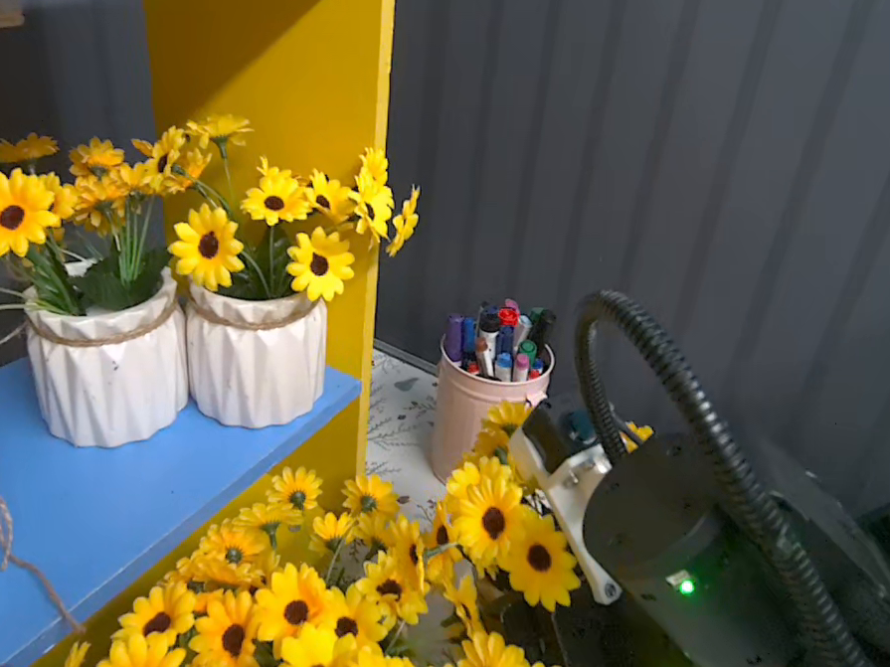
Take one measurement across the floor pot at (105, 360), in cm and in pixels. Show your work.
Real size ≈ 8.4 cm
Edge pixels: (35, 385), (183, 349)
Size in pixels = √((183 − 35)² + (385 − 349)²) = 152 px
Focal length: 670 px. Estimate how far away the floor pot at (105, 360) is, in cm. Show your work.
Distance = focal length × real size ÷ size in pixels = 670 × 8.4 ÷ 152 = 37.0 cm
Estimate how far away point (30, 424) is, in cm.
41.1
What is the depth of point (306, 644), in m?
0.28
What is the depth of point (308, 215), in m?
0.39
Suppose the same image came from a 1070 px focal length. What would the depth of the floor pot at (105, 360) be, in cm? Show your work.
Distance = focal length × real size ÷ size in pixels = 1070 × 8.4 ÷ 152 = 59.1 cm
